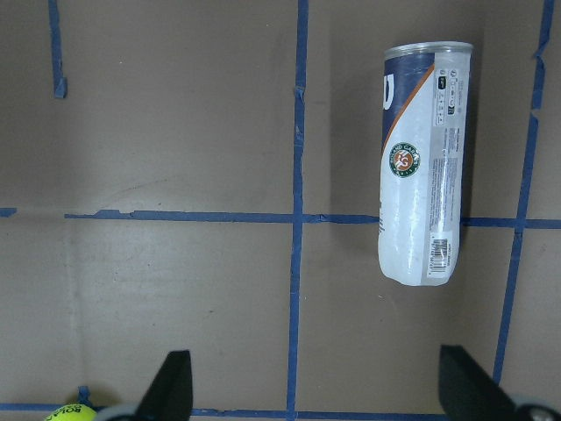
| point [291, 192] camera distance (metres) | 0.427 |
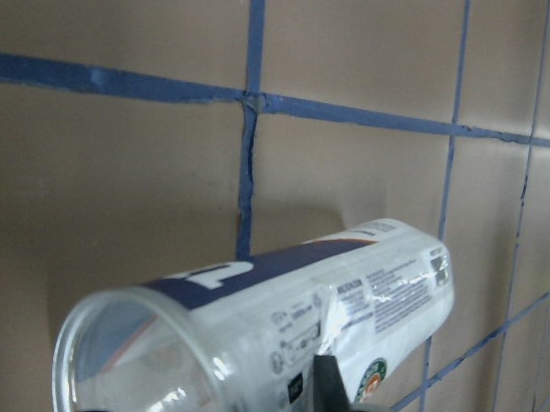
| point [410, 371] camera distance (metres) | 0.409 |
